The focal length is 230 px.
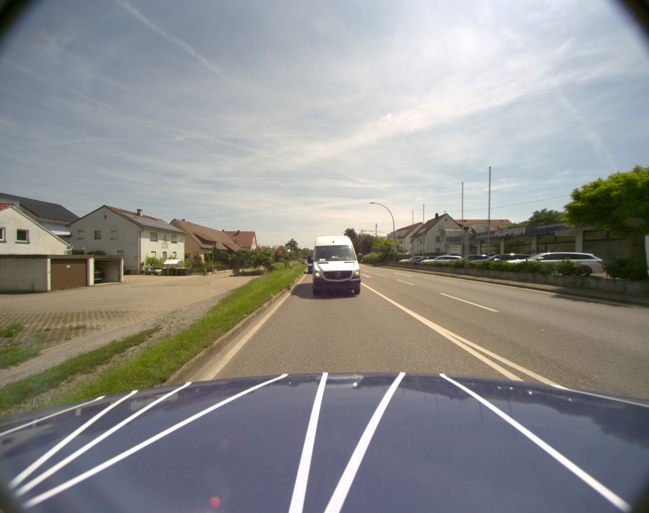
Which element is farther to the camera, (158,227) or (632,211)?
(158,227)

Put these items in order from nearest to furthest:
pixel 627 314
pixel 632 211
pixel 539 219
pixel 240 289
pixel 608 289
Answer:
pixel 627 314 → pixel 632 211 → pixel 608 289 → pixel 240 289 → pixel 539 219

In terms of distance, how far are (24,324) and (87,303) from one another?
13.6 feet

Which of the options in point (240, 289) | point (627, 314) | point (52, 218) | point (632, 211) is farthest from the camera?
point (52, 218)

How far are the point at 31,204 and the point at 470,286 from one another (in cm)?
5271

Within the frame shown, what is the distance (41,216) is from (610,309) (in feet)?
172

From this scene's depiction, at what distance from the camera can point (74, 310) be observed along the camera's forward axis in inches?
388

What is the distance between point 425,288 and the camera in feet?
36.8

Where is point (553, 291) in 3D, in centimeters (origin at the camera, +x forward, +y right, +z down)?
(910, 910, 129)

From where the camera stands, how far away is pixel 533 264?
11.4 metres

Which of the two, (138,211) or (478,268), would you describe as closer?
(478,268)

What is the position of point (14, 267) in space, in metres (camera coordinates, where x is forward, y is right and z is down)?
(15.29, -20.91, 0.59)

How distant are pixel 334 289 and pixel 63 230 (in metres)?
45.1

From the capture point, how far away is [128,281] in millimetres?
23994

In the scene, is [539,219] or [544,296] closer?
[544,296]

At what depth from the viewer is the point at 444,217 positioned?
178 ft

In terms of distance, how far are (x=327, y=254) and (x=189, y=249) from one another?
4647 cm

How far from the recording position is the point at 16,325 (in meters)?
7.66

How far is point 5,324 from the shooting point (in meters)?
7.76

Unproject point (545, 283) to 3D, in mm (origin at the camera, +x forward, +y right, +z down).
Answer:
(10394, 10010, 1096)

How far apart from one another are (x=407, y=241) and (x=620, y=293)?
7058 centimetres

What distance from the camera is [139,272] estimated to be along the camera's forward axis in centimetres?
3104

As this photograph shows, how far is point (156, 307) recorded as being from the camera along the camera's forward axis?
10.2m
